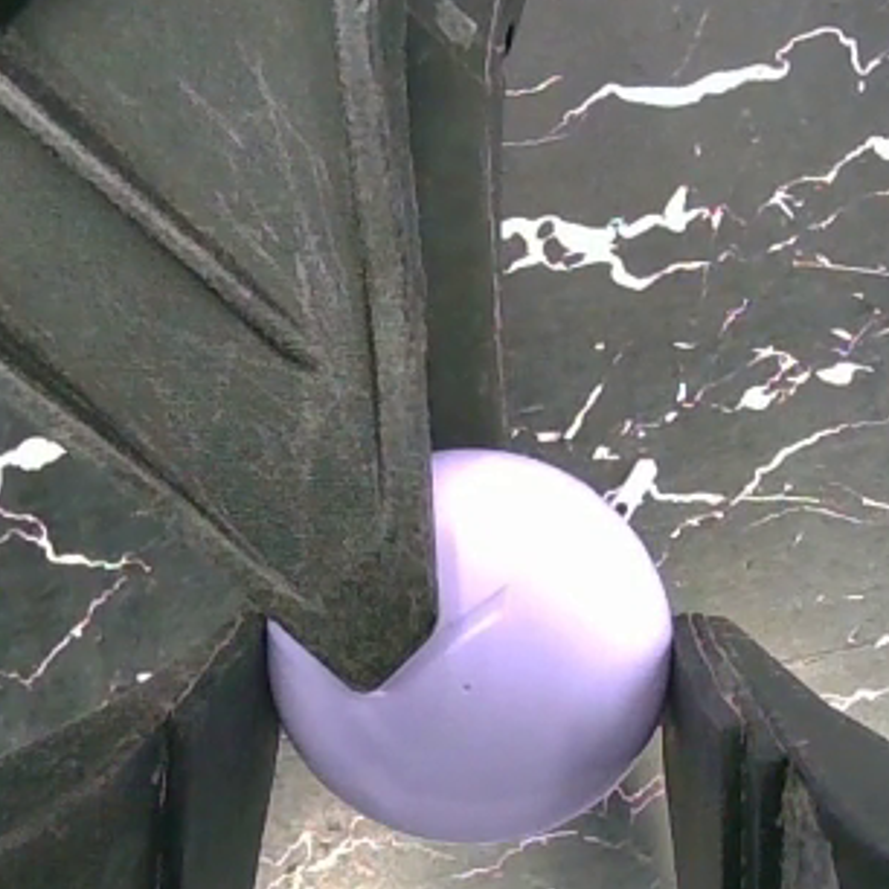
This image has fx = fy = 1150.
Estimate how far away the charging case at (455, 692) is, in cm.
13.7
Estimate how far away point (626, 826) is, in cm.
27.3
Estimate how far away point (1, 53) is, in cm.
10.9
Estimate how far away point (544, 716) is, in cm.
13.1
